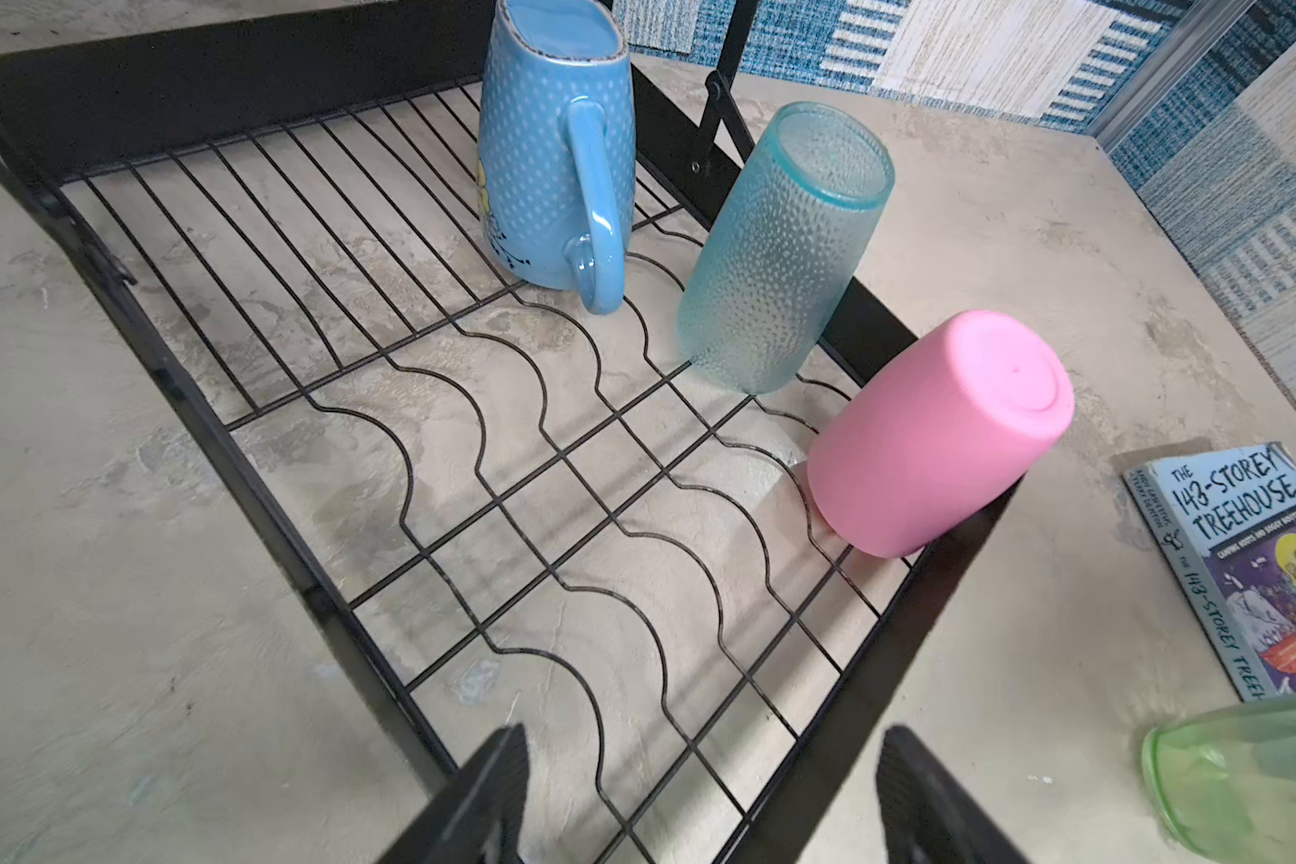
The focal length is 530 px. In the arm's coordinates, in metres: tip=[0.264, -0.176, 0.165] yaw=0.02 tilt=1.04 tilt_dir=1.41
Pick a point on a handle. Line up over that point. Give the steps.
Handle: pixel (597, 253)
Where the gripper would land: (604, 777)
Error right in the picture ~ -0.030 m
Error up in the picture ~ 0.193 m
Picture right, in the arm's axes = (cos(yaw), sin(yaw)) = (cos(0.02), sin(0.02)) = (1.000, 0.020)
Picture up, in the arm's axes = (-sin(yaw), cos(yaw)) = (-0.020, 1.000)
Move = error right * picture right + error up * picture up = -0.030 * (1.000, 0.020) + 0.193 * (-0.020, 1.000) = (-0.034, 0.192) m
Goal = tip + move = (0.264, -0.176) + (-0.034, 0.192) = (0.230, 0.016) m
Length of the move = sqrt((-0.034)**2 + 0.192**2) = 0.195 m
Lined up already (within 0.02 m)? 0.195 >= 0.02, so no
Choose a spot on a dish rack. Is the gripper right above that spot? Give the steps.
Dish rack: pixel (555, 547)
Where the gripper would land: (604, 777)
Error right in the picture ~ -0.031 m
Error up in the picture ~ 0.085 m
Picture right, in the arm's axes = (cos(yaw), sin(yaw)) = (cos(0.02), sin(0.02)) = (1.000, 0.020)
Picture up, in the arm's axes = (-sin(yaw), cos(yaw)) = (-0.020, 1.000)
Move = error right * picture right + error up * picture up = -0.031 * (1.000, 0.020) + 0.085 * (-0.020, 1.000) = (-0.033, 0.084) m
Goal = tip + move = (0.264, -0.176) + (-0.033, 0.084) = (0.231, -0.092) m
Length of the move = sqrt((-0.033)**2 + 0.084**2) = 0.090 m
Lined up (within 0.02 m)? 0.090 >= 0.02, so no
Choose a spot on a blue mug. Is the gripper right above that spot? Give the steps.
Blue mug: pixel (555, 174)
Where the gripper would land: (604, 777)
Error right in the picture ~ -0.054 m
Error up in the picture ~ 0.221 m
Picture right, in the arm's axes = (cos(yaw), sin(yaw)) = (cos(0.02), sin(0.02)) = (1.000, 0.020)
Picture up, in the arm's axes = (-sin(yaw), cos(yaw)) = (-0.020, 1.000)
Move = error right * picture right + error up * picture up = -0.054 * (1.000, 0.020) + 0.221 * (-0.020, 1.000) = (-0.058, 0.220) m
Goal = tip + move = (0.264, -0.176) + (-0.058, 0.220) = (0.206, 0.044) m
Length of the move = sqrt((-0.058)**2 + 0.220**2) = 0.228 m
Lined up (within 0.02 m)? 0.228 >= 0.02, so no
